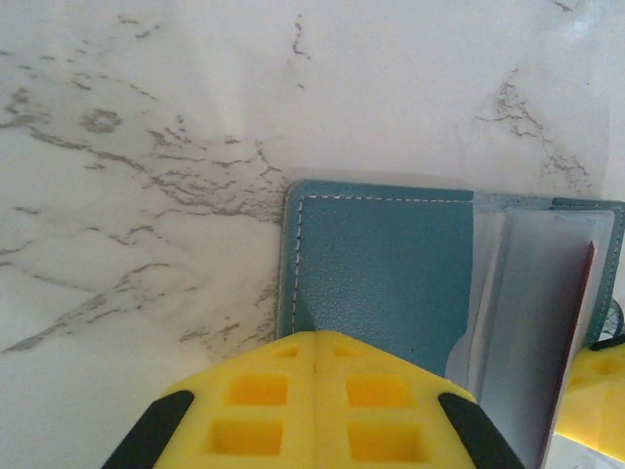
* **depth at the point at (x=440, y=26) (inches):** 4
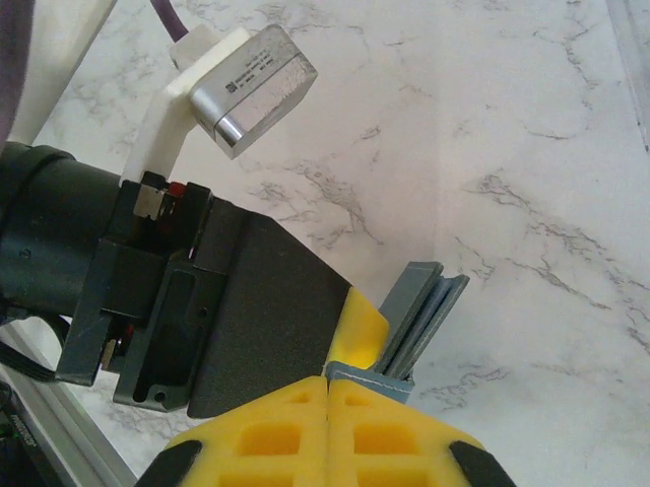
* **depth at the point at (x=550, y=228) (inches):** 8
